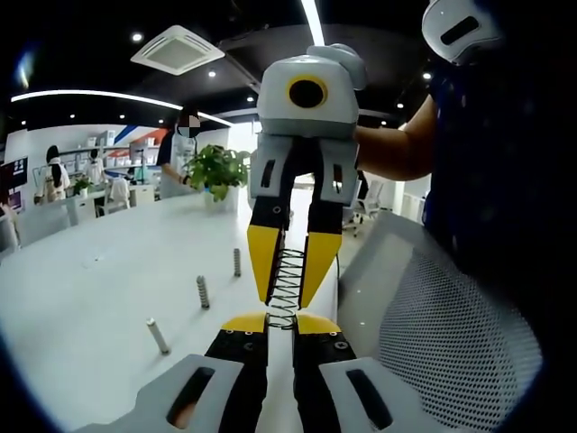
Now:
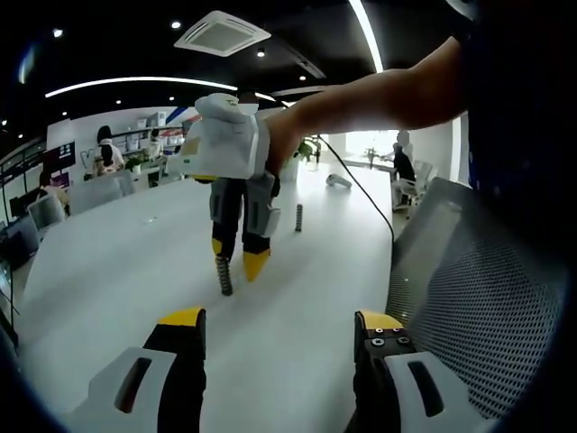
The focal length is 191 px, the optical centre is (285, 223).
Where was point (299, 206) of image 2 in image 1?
[236, 250]
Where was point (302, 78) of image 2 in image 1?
[250, 99]
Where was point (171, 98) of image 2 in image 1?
[122, 116]
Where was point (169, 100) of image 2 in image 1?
[120, 118]
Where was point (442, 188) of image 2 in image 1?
[388, 223]
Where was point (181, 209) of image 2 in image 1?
[122, 249]
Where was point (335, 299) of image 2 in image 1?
[281, 354]
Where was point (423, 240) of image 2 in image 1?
[370, 277]
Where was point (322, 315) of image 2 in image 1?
[269, 372]
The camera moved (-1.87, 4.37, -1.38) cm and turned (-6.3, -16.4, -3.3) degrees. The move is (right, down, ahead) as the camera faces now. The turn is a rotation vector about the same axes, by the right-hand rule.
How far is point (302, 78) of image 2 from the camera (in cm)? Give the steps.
Same point in image 1: (250, 99)
Lens distortion: too large to triangulate
Depth by eye ≈ 406.8 cm
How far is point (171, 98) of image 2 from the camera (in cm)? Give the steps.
Same point in image 1: (122, 116)
Lens distortion: too large to triangulate
Depth by eye ≈ 391.8 cm
